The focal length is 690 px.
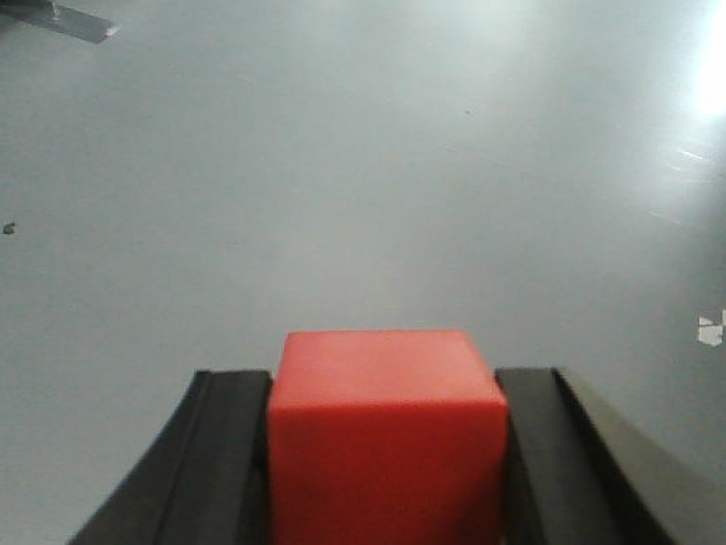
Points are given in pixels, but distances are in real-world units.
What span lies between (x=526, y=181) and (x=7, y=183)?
1.23m

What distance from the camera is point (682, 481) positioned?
88mm

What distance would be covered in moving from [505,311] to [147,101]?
109.1cm

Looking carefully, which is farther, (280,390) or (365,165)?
(365,165)

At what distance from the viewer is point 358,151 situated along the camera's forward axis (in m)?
1.77

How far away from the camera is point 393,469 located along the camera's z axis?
10.4cm

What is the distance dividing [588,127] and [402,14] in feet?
2.56

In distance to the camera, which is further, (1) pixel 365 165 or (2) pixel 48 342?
(1) pixel 365 165

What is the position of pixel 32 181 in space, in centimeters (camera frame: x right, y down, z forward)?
(-74.5, -20.6, 157.6)

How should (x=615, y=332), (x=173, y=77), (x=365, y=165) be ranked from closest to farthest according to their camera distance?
(x=615, y=332), (x=365, y=165), (x=173, y=77)

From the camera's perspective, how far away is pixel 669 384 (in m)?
1.36

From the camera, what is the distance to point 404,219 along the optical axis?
1.61 metres

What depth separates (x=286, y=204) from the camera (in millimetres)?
1605

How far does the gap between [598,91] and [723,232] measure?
628 millimetres

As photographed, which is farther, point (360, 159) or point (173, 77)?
point (173, 77)

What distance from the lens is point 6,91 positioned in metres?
1.80

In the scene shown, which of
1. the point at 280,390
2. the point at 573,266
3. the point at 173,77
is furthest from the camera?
the point at 173,77

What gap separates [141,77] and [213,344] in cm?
94.6

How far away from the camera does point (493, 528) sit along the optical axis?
0.11 meters

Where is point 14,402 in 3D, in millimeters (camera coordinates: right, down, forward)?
(-590, 219, 1210)

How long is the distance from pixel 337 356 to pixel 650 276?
5.185ft

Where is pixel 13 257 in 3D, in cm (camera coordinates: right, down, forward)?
(-70.7, -3.3, 142.4)

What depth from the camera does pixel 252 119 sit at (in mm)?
1816
